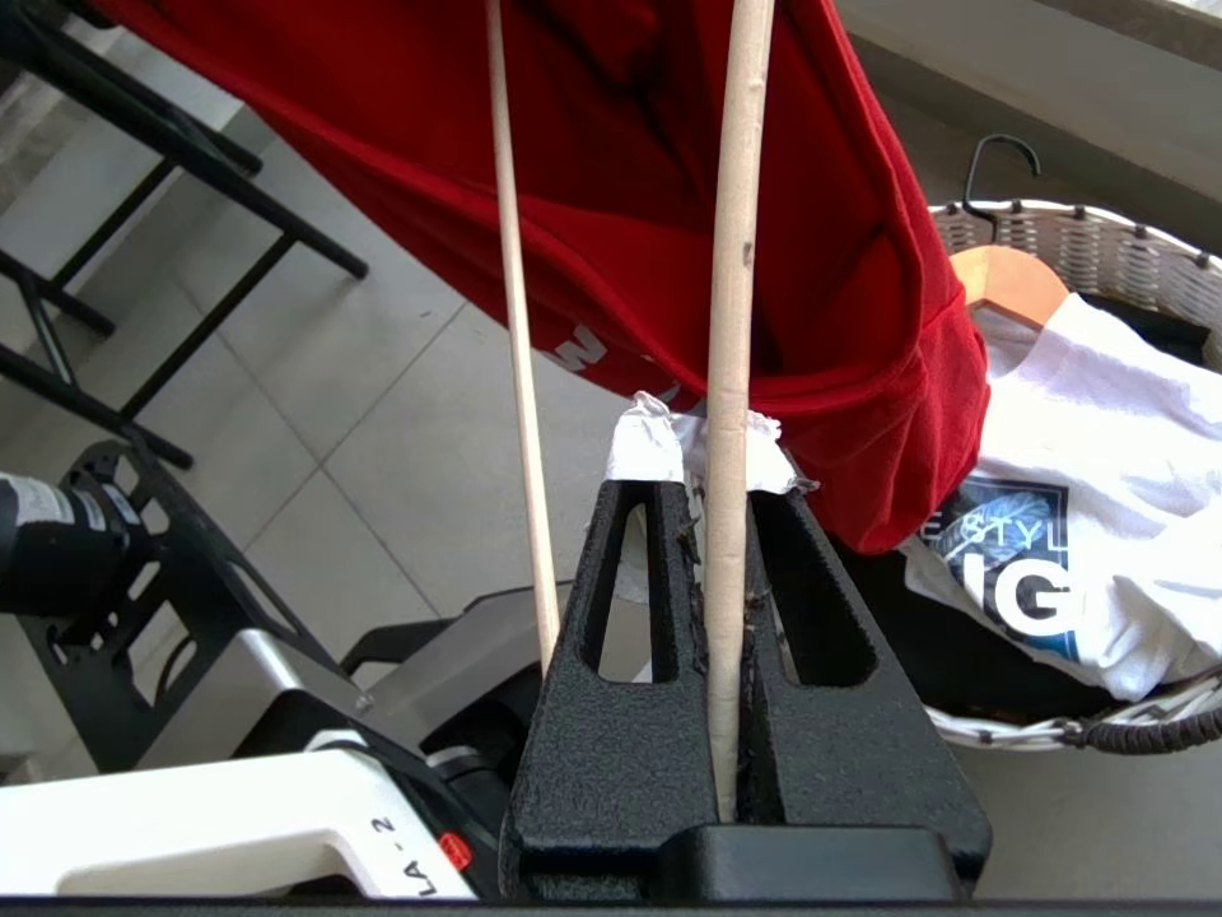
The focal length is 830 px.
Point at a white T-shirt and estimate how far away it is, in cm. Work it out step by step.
Pixel: (1141, 511)
Edge pixels: (1098, 687), (1216, 372)
Size in pixels = sqrt((1216 - 1098)**2 + (687 - 372)**2) = 336 px
Physical size ~ 19.5 cm
Depth = focal length * physical size / size in pixels = 830 * 19.5 / 336 = 48.2 cm
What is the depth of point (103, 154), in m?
1.333
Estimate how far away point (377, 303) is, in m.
1.243
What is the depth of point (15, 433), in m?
1.454
